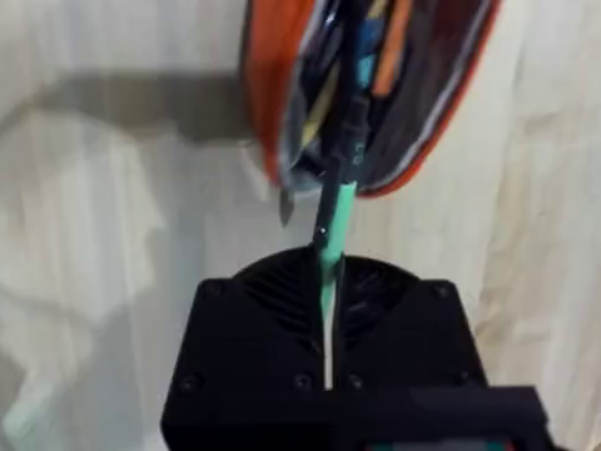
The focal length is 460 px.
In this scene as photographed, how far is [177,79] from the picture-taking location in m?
0.28

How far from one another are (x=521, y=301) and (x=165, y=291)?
310 mm

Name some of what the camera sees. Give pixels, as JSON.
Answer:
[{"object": "light green pen", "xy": [334, 216]}, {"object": "bag", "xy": [420, 113]}]

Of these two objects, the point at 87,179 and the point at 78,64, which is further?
the point at 87,179

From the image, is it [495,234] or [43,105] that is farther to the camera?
[495,234]

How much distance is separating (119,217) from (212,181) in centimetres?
6.3

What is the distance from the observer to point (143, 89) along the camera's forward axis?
0.28m

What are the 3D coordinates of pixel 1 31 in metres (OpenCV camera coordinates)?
(-0.159, -0.103, 0.251)

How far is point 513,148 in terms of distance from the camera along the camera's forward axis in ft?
1.16

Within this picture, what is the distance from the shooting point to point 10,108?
0.868 ft

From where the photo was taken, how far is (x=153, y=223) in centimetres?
30.7

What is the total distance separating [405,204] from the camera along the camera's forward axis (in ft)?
1.14

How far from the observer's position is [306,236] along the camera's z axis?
0.34 metres

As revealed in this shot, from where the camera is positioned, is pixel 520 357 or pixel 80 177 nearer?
pixel 80 177

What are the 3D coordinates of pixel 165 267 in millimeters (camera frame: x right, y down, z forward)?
(-92, 29, 319)

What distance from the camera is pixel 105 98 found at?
274 millimetres

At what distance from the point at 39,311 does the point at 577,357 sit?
487 mm

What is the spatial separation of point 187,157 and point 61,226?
88mm
